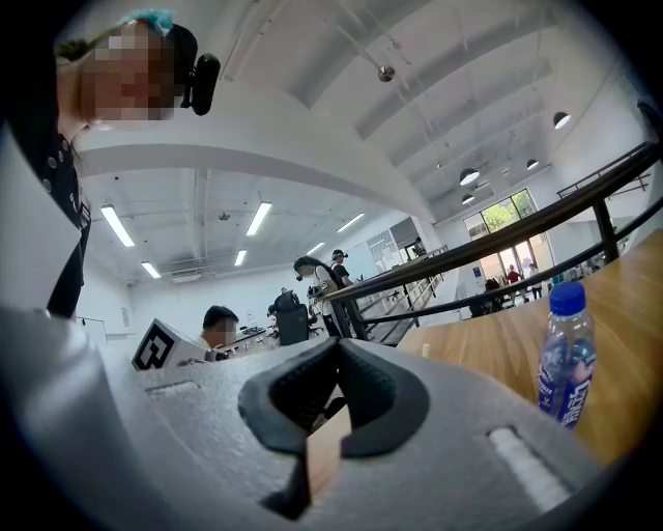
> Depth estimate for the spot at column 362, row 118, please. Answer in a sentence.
The spot at column 362, row 118 sits 2.63 m from the camera.
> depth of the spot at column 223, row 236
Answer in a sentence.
Looking through the camera, the spot at column 223, row 236 is about 4.54 m away.
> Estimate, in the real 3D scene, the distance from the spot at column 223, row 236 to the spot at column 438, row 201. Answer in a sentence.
Between the spot at column 223, row 236 and the spot at column 438, row 201, the distance is 8.70 m.
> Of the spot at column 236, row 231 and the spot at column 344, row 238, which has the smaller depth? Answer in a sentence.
Of the spot at column 236, row 231 and the spot at column 344, row 238, nearest the camera position is the spot at column 236, row 231.
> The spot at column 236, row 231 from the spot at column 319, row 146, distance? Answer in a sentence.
The 3D distance between the spot at column 236, row 231 and the spot at column 319, row 146 comes to 4.29 m.
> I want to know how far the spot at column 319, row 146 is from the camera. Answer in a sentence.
The spot at column 319, row 146 sits 1.68 m from the camera.
